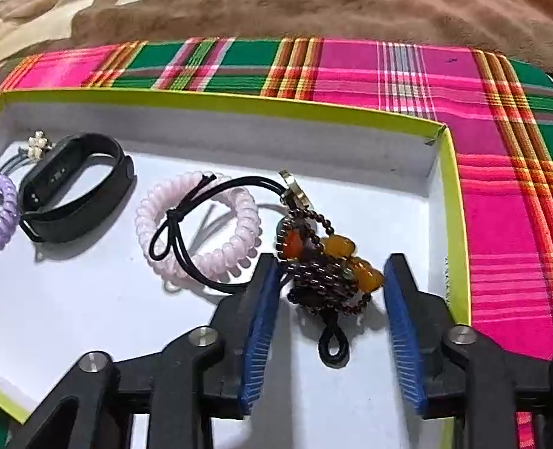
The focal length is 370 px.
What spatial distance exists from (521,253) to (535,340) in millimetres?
41

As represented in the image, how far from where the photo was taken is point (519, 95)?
0.650ft

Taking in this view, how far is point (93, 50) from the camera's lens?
0.277 metres

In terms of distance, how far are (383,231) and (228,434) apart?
4.02 inches

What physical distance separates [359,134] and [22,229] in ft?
0.554

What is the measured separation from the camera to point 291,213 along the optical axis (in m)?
0.142

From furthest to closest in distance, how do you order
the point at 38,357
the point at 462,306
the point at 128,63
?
the point at 128,63 > the point at 38,357 > the point at 462,306

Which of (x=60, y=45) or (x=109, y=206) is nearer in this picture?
(x=109, y=206)

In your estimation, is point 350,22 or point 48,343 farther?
point 350,22

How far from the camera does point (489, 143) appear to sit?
177mm

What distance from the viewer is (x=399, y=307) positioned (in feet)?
0.310

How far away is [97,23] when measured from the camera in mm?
444

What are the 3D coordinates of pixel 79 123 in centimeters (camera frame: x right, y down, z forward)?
(-12.0, -5.5, 19.5)

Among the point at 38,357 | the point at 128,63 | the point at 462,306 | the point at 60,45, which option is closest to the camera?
the point at 462,306

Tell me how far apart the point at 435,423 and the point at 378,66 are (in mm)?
211

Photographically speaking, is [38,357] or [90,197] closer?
[38,357]

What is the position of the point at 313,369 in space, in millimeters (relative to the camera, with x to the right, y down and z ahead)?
(11, 51, 124)

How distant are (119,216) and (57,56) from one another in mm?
232

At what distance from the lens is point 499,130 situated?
0.181m

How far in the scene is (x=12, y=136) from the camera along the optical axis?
215mm

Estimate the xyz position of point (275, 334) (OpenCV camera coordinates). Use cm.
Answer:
(-0.1, 4.0, 13.2)

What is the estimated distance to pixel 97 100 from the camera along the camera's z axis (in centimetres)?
18.3

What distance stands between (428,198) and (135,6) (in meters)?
0.511
